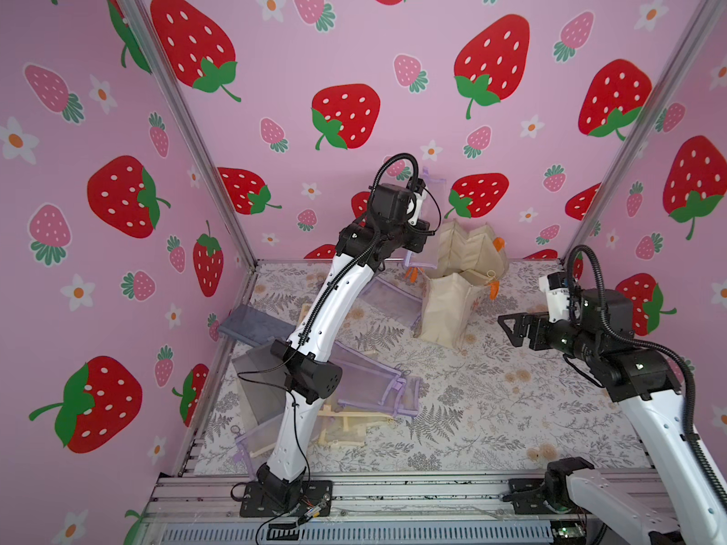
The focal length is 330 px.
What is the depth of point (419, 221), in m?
0.700
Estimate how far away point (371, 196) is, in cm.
59.5
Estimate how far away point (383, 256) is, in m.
0.586
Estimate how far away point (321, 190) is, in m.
1.057
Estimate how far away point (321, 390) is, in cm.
56.4
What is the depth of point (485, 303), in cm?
112.4
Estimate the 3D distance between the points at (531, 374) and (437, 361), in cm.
27.0
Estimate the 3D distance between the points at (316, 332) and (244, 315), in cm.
66.3
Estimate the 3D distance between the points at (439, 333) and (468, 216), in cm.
41.7
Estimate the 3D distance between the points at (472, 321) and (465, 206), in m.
0.381
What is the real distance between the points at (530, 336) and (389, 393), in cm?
42.1
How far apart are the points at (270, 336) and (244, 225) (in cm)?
41.2
